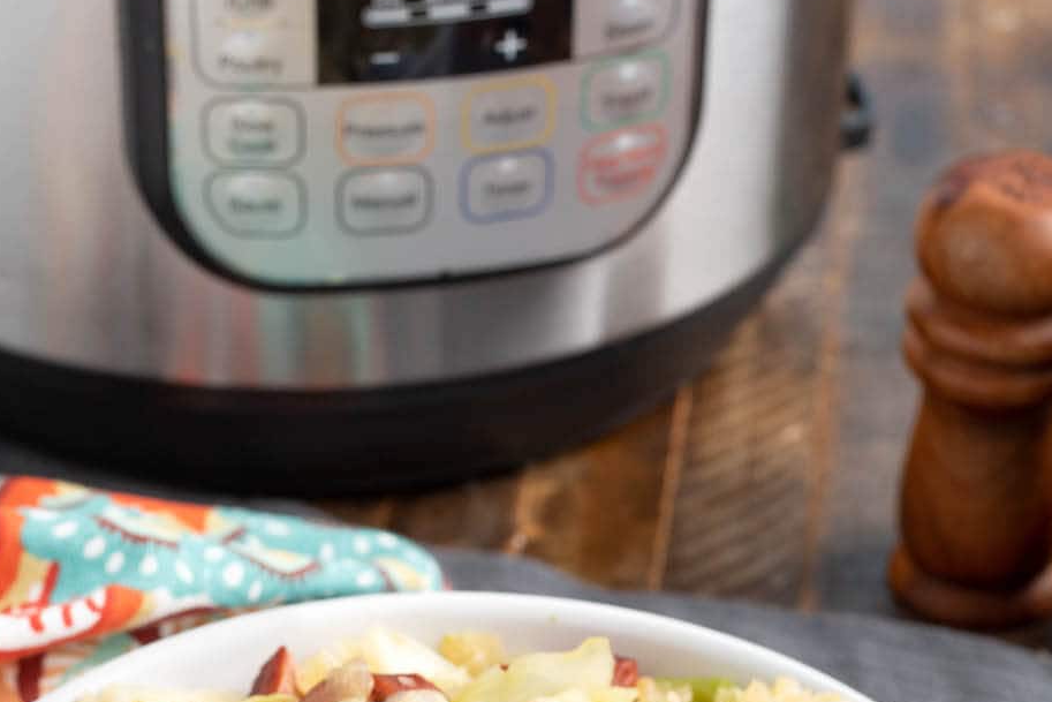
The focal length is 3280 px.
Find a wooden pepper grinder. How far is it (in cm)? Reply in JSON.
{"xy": [999, 386], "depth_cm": 78.9}
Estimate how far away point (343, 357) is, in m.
0.810
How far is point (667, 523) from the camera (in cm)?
88.1
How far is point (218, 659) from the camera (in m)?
0.691
